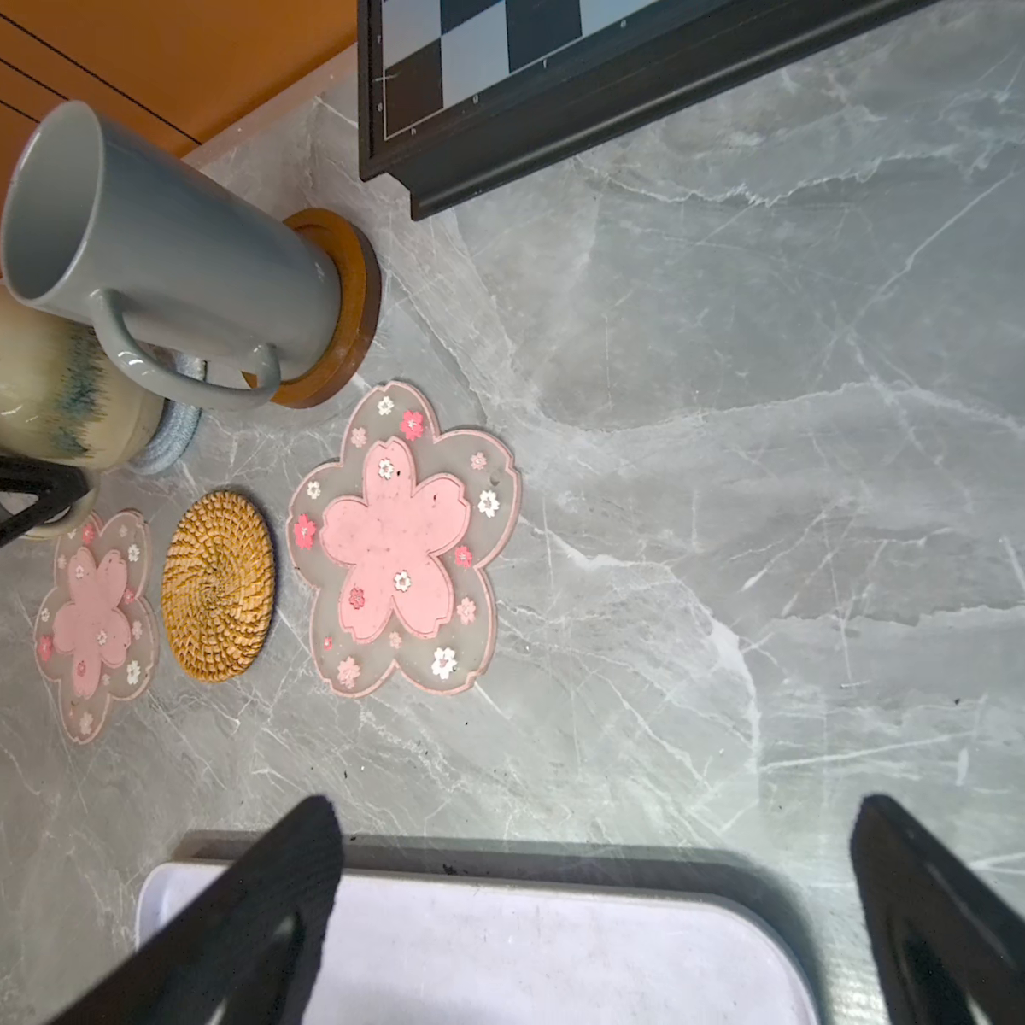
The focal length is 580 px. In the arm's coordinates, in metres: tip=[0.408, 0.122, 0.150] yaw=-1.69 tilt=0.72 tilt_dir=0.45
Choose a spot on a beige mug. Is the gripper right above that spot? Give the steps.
Beige mug: at (34, 389)
Where the gripper would land: (754, 690)
Offset right in the image: about -0.353 m
Offset up in the image: about 0.127 m
Image right, in the arm's axes = (cos(yaw), sin(yaw)) = (cos(-1.69), sin(-1.69)) = (-0.119, -0.993)
Image up, in the arm's axes = (-sin(yaw), cos(yaw)) = (0.993, -0.119)
Move = offset right * image right + offset up * image up = -0.353 * (-0.119, -0.993) + 0.127 * (0.993, -0.119) = (0.168, 0.335) m
Goal = tip + move = (0.408, 0.122) + (0.168, 0.335) = (0.576, 0.457) m
Distance to move = sqrt(0.168^2 + 0.335^2) = 0.375 m
Lined up (within 0.02 m)? 0.375 >= 0.02, so no
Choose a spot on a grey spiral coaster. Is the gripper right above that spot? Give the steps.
Grey spiral coaster: at (173, 440)
Where the gripper would land: (754, 690)
Offset right in the image: about -0.372 m
Offset up in the image: about 0.120 m
Image right, in the arm's axes = (cos(yaw), sin(yaw)) = (cos(-1.69), sin(-1.69)) = (-0.119, -0.993)
Image up, in the arm's axes = (-sin(yaw), cos(yaw)) = (0.993, -0.119)
Move = offset right * image right + offset up * image up = -0.372 * (-0.119, -0.993) + 0.120 * (0.993, -0.119) = (0.163, 0.355) m
Goal = tip + move = (0.408, 0.122) + (0.163, 0.355) = (0.571, 0.477) m
Distance to move = sqrt(0.163^2 + 0.355^2) = 0.391 m
Lined up (within 0.02 m)? 0.391 >= 0.02, so no
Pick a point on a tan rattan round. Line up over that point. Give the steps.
Tan rattan round: at (218, 587)
Where the gripper would land: (754, 690)
Offset right in the image: about -0.315 m
Offset up in the image: about 0.031 m
Image right, in the arm's axes = (cos(yaw), sin(yaw)) = (cos(-1.69), sin(-1.69)) = (-0.119, -0.993)
Image up, in the arm's axes = (-sin(yaw), cos(yaw)) = (0.993, -0.119)
Move = offset right * image right + offset up * image up = -0.315 * (-0.119, -0.993) + 0.031 * (0.993, -0.119) = (0.068, 0.309) m
Goal = tip + move = (0.408, 0.122) + (0.068, 0.309) = (0.476, 0.431) m
Distance to move = sqrt(0.068^2 + 0.309^2) = 0.316 m
Lined up to begin with (within 0.02 m)? 0.316 >= 0.02, so no
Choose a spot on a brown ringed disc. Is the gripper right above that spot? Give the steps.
Brown ringed disc: at (349, 301)
Where the gripper would land: (754, 690)
Offset right in the image: about -0.210 m
Offset up in the image: about 0.177 m
Image right, in the arm's axes = (cos(yaw), sin(yaw)) = (cos(-1.69), sin(-1.69)) = (-0.119, -0.993)
Image up, in the arm's axes = (-sin(yaw), cos(yaw)) = (0.993, -0.119)
Move = offset right * image right + offset up * image up = -0.210 * (-0.119, -0.993) + 0.177 * (0.993, -0.119) = (0.201, 0.187) m
Goal = tip + move = (0.408, 0.122) + (0.201, 0.187) = (0.609, 0.309) m
Distance to move = sqrt(0.201^2 + 0.187^2) = 0.275 m
Lined up (within 0.02 m)? 0.275 >= 0.02, so no
